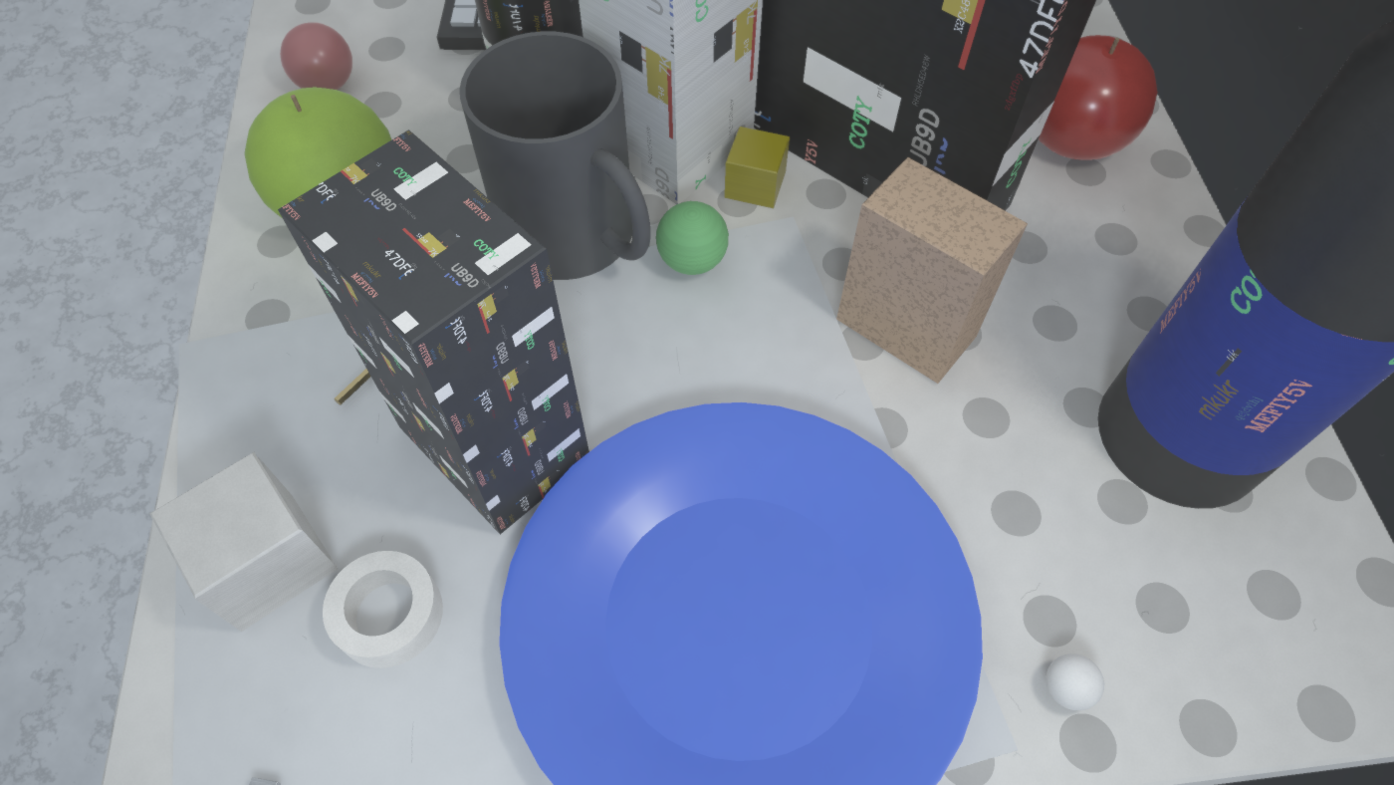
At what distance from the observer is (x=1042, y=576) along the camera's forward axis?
0.472m

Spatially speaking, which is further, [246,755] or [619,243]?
[619,243]

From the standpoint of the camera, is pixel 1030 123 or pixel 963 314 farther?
pixel 1030 123

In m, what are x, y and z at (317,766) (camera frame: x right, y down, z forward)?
(-0.171, 0.168, 0.424)

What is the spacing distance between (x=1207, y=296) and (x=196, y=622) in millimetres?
490

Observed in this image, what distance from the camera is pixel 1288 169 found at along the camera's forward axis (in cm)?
35.1

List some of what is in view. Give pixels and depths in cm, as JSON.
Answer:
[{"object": "block", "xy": [756, 166], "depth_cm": 57.0}]

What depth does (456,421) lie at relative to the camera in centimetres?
38.4

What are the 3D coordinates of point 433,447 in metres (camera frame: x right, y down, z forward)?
(-0.129, 0.027, 0.460)

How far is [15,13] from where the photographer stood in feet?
6.156

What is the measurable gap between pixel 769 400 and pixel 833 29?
209 millimetres

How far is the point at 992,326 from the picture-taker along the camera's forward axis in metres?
0.550

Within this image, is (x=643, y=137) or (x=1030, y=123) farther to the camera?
(x=643, y=137)

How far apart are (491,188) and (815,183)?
21.0cm

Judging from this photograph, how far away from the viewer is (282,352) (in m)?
0.538

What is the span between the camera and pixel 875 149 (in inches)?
22.27

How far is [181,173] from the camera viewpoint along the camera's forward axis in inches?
65.19

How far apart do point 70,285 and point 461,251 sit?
1506mm
